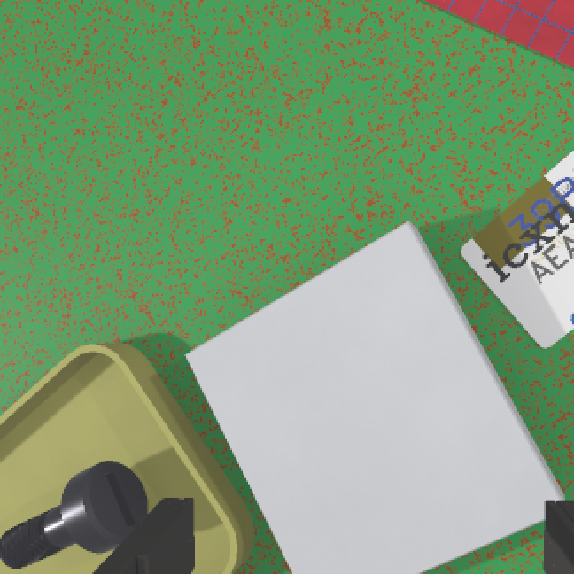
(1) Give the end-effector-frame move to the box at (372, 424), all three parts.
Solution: Approximately 1 millimeter to the right, 2 millimeters up and 94 millimeters forward.
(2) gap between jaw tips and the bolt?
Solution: Close to 161 millimeters.
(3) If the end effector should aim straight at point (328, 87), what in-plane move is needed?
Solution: Move the gripper 18 millimeters to the left and 143 millimeters up.
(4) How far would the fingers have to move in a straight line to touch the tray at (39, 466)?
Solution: I estimate 230 millimeters.
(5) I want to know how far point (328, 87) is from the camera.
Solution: The depth is 251 millimeters.
